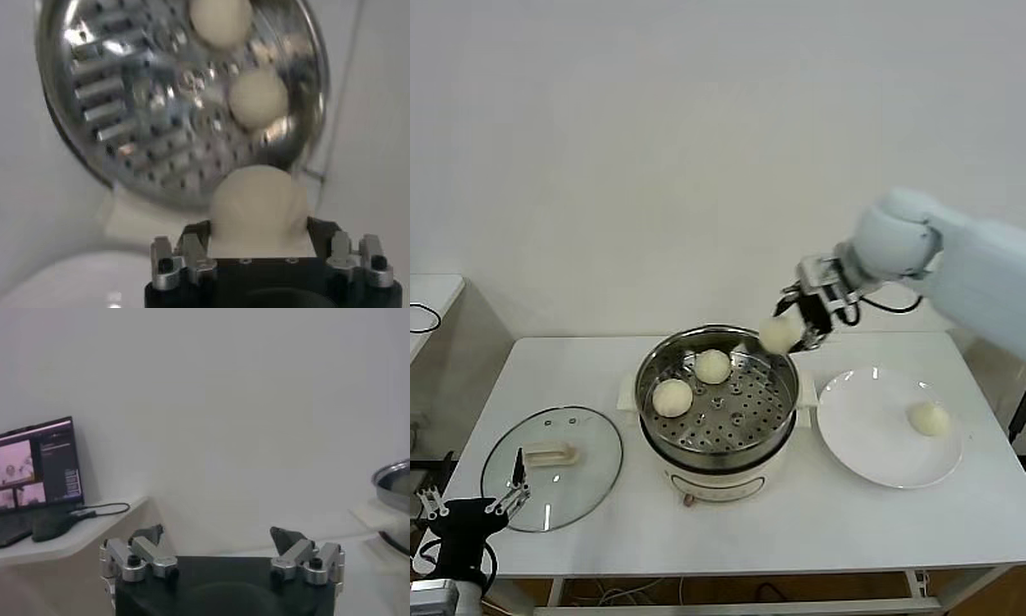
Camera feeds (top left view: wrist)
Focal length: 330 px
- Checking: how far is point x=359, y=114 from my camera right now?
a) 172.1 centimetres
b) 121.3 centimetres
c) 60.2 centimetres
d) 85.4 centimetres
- c)
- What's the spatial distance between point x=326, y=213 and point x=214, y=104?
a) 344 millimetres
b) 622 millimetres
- a)
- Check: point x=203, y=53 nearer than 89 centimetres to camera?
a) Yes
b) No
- a)
